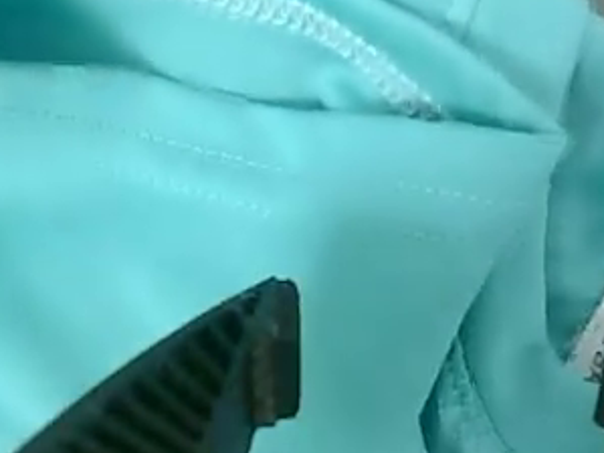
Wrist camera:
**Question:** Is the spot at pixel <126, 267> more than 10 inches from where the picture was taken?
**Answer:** no

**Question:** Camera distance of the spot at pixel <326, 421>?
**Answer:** Somewhere near 0.150 meters.

